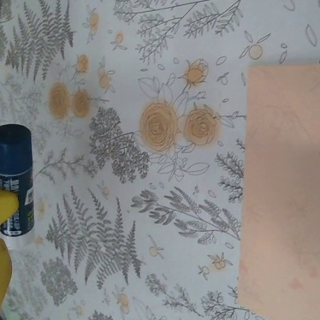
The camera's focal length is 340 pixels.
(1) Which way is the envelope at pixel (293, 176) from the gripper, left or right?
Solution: From the hand's current position, the envelope at pixel (293, 176) is to the right.
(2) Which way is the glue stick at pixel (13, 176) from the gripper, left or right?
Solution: From the hand's current position, the glue stick at pixel (13, 176) is to the left.
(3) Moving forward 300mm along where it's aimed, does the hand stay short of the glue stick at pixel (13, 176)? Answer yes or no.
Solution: no
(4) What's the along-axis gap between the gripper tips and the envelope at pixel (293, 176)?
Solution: The forward offset of the envelope at pixel (293, 176) from the gripper's fingertips along the gripper's pointing direction is 9.7cm.
